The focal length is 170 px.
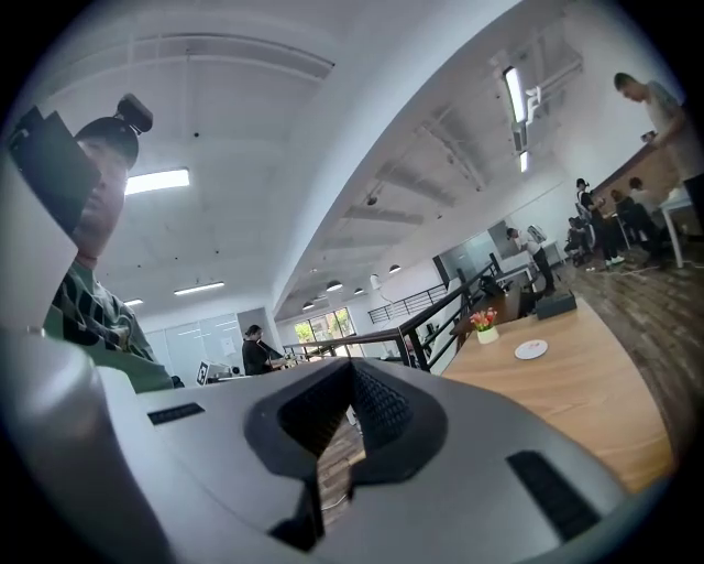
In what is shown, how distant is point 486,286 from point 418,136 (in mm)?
2744

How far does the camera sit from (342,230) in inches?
195.25

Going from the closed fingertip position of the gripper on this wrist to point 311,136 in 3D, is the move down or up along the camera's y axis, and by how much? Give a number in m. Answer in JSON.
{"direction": "up", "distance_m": 1.661}

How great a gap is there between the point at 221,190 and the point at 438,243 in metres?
7.172

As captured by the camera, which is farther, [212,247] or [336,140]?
[212,247]

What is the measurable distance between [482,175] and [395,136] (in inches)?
202.60

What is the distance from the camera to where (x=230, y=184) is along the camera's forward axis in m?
2.127

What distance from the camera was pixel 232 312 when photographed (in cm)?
416.8

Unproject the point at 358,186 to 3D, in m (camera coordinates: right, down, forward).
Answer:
(0.039, -0.760, 1.261)

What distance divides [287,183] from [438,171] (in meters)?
3.550

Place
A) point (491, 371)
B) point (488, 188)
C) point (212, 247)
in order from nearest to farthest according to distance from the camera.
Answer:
point (491, 371) → point (212, 247) → point (488, 188)

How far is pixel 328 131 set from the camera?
4.170 feet

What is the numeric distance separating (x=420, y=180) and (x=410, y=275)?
4.679 meters

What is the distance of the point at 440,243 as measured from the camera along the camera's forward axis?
634.9 centimetres

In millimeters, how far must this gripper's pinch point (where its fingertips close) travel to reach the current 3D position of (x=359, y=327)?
8354

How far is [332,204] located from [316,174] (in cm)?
53.3

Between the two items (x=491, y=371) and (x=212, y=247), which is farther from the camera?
(x=212, y=247)

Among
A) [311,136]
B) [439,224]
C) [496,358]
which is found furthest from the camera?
[439,224]

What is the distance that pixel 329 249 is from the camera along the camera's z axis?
5.323m

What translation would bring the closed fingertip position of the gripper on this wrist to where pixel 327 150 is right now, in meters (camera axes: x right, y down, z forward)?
(-0.241, -1.279, 1.233)

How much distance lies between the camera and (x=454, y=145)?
8.162 feet

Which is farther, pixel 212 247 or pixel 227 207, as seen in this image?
pixel 212 247

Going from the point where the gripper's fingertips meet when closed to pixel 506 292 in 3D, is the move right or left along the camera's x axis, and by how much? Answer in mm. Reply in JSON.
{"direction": "right", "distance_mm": 1888}

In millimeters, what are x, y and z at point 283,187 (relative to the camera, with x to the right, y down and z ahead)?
(-1134, -1478, 2373)

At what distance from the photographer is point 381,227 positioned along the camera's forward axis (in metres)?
5.722

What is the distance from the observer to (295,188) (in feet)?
6.725

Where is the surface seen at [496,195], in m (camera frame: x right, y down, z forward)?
(4.901, -2.856, 4.257)
